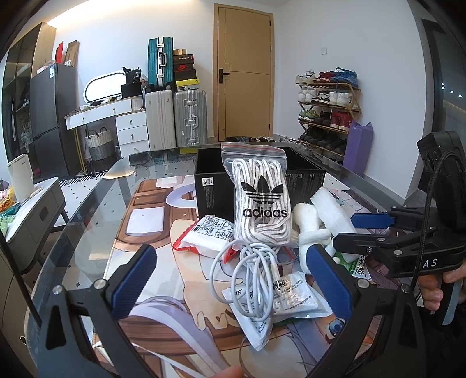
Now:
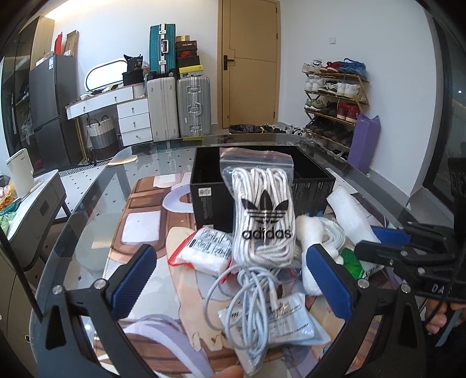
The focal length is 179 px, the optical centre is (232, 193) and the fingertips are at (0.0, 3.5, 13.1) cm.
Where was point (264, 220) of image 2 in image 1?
[262, 200]
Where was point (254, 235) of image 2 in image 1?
[254, 213]
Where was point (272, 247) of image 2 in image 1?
[271, 225]
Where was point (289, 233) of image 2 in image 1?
[286, 213]
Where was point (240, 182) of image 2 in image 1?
[239, 170]
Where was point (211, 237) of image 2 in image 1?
[214, 223]
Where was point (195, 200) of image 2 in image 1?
[198, 189]
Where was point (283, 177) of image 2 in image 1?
[277, 166]
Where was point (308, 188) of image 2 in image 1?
[301, 178]
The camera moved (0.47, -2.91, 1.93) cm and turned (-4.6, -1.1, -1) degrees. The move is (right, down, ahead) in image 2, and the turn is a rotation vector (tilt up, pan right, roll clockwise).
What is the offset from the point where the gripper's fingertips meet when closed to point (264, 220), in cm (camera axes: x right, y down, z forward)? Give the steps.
Match in image 1: (262, 200)
Lens distortion: small
With the camera's turn undone = (262, 200) rotated by (4.6, 1.1, 1) degrees = (266, 186)
Parallax in y = 186 - 220 = -34 px
Pixels from centre = 186 - 193 = -7 px
Depth = (focal length * move down - pixels from centre * move ahead) / parallax = (179 * (-2.91) - (-7) * 1.93) / (-34) = (-520.89 - (-13.51)) / (-34) = -507.38 / (-34) = 14.9 cm
Right of the camera = (x - centre x) * depth / focal length = (264 - 232) * 14.9 / 179 = 2.7 cm
Down from the camera = (y - centre y) * depth / focal length = (220 - 193) * 14.9 / 179 = 2.2 cm
Offset = (right, down, depth) - fingertips = (2.7, 2.2, 14.9) - (0.0, 3.5, 13.1) = (2.7, -1.3, 1.8) cm
Between the fingers? no
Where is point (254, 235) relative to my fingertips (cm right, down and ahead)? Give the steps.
Match in image 1: (254, 213)
Lens distortion: small
With the camera's turn undone = (254, 213) rotated by (4.6, 1.1, 1) degrees = (257, 199)
Parallax in y = 199 - 235 = -36 px
Pixels from centre = 199 - 193 = 6 px
Depth = (focal length * move down - pixels from centre * move ahead) / parallax = (179 * (-2.91) - 6 * 1.93) / (-36) = (-520.89 - 11.58) / (-36) = -532.47 / (-36) = 14.8 cm
Right of the camera = (x - centre x) * depth / focal length = (254 - 232) * 14.8 / 179 = 1.8 cm
Down from the camera = (y - centre y) * depth / focal length = (235 - 193) * 14.8 / 179 = 3.5 cm
Offset = (right, down, depth) - fingertips = (1.8, 3.5, 14.8) - (0.0, 3.5, 13.1) = (1.8, 0.0, 1.7) cm
Between the fingers? no
